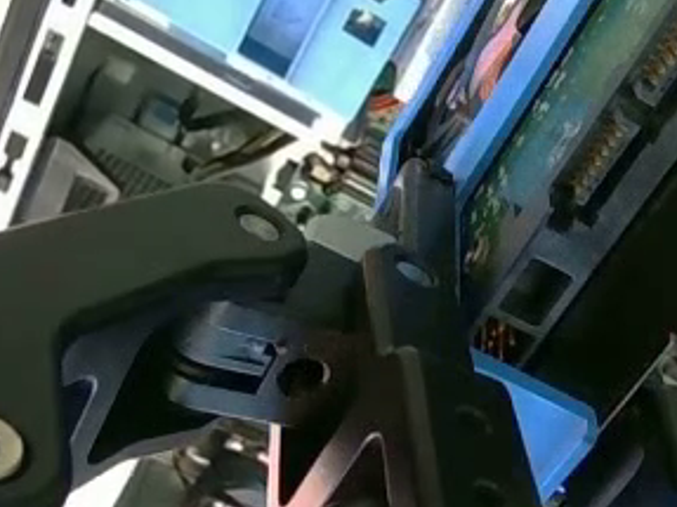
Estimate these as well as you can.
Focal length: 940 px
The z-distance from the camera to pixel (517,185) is 13.5 cm.
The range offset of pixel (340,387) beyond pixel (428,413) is 2.5 cm.
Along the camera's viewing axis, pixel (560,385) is 12.8 cm out.
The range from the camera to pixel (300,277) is 11.5 cm.
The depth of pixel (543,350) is 12.7 cm.
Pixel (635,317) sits 12.2 cm from the camera.
